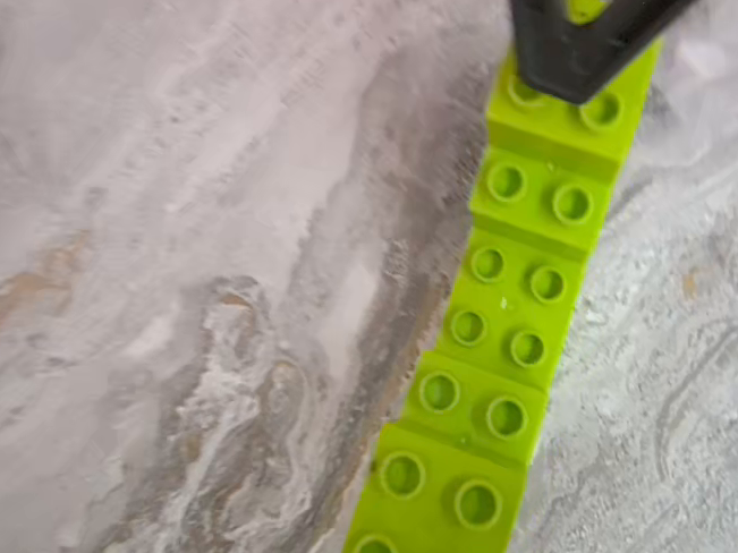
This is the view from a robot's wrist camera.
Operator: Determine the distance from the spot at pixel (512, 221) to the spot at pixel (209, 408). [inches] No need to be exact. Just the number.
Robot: 5
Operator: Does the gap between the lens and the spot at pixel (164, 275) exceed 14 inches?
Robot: No
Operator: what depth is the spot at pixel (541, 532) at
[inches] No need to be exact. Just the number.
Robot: 9
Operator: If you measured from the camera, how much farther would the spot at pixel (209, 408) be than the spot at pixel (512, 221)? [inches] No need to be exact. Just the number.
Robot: 3
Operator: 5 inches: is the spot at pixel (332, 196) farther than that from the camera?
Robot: Yes
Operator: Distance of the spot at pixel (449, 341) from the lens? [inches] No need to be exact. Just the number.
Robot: 7
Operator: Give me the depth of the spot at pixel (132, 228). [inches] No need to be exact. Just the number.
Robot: 10
